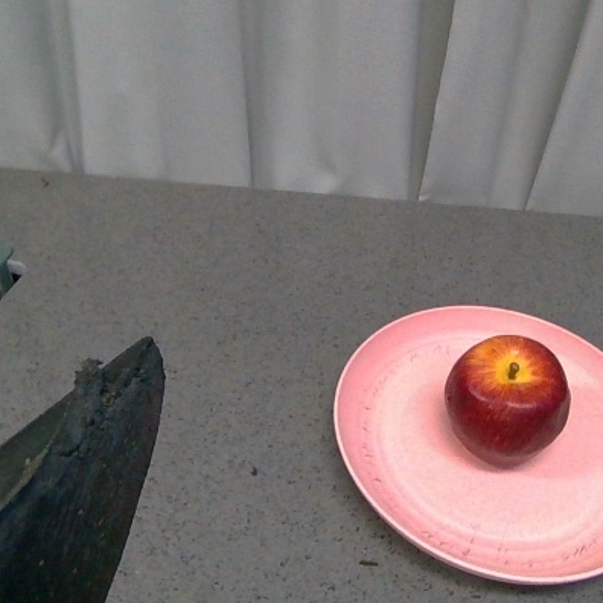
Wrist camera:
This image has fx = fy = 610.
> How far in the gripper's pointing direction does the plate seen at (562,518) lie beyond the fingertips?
16.5 centimeters
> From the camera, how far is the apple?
37.4 centimeters
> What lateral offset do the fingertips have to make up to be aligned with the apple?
Right: 8.6 centimeters
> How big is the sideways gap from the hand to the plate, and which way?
Right: 12.2 centimeters
